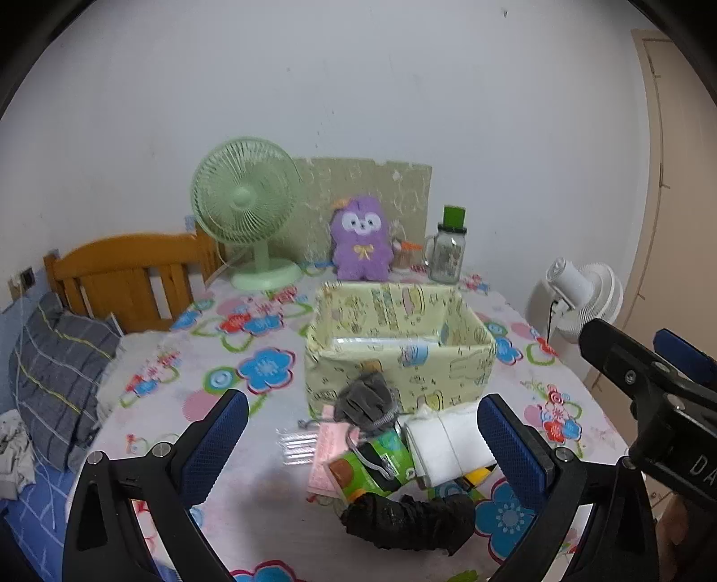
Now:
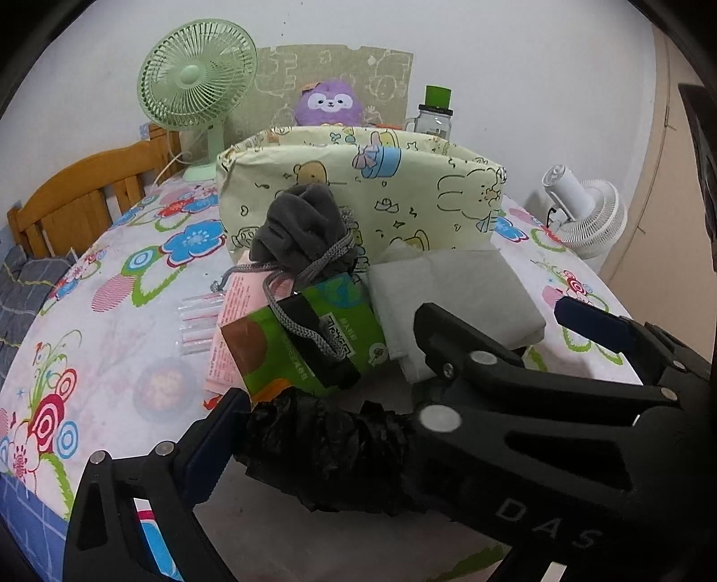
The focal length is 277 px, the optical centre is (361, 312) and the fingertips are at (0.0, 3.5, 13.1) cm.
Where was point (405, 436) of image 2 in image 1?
[426, 515]
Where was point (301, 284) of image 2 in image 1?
[366, 432]
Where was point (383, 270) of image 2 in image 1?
[414, 426]
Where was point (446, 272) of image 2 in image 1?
[449, 427]
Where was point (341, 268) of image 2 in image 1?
[389, 424]
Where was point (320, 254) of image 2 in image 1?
[379, 418]
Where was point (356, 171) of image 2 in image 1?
[399, 364]
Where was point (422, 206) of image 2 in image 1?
[439, 378]
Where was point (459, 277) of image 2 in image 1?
[455, 431]
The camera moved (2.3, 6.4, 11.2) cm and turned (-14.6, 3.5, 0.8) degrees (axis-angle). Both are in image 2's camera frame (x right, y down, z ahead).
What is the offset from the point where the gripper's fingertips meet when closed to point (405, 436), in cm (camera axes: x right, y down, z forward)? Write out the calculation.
Match in image 1: (426, 515)
Lens distortion: too large to triangulate
Depth by eye ~ 8.5 cm
Right of the camera ~ 1.5 cm
Down from the camera ~ 4.1 cm
From the fingertips = (right, down, depth) - fingertips = (1.5, 4.1, 8.5) - (0.0, 3.5, 13.1) = (1.5, 0.6, -4.6) cm
Between the fingers? maybe
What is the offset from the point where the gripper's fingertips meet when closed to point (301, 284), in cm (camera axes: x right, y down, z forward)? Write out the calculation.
Match in image 1: (366, 432)
Lens distortion: too large to triangulate
Depth by eye ~ 14.6 cm
Right of the camera = (x - centre x) * depth / focal length = (301 - 361) * 14.6 / 277 = -3.2 cm
Down from the camera = (y - centre y) * depth / focal length = (284 - 312) * 14.6 / 277 = -1.5 cm
From the fingertips = (right, down, depth) - fingertips = (-3.2, -1.5, 14.6) - (0.0, 3.5, 13.1) = (-3.2, -5.0, 1.5) cm
Between the fingers? no
